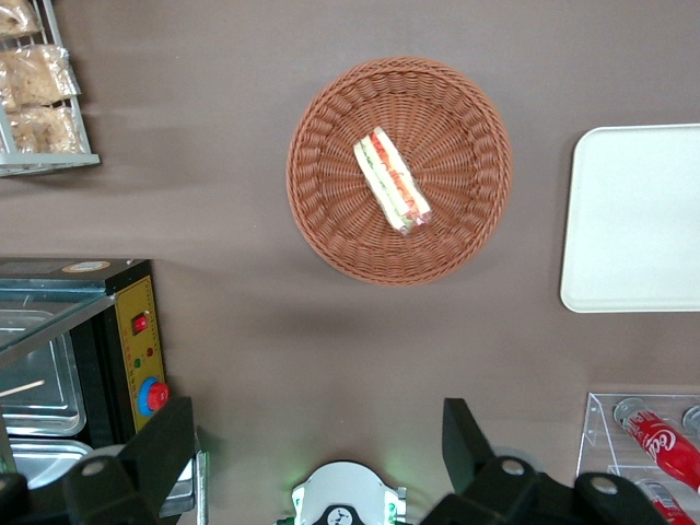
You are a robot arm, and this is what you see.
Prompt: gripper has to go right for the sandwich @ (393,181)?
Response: yes

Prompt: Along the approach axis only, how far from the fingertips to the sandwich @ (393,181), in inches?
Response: 14.8 inches

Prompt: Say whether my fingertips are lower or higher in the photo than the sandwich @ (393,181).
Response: lower

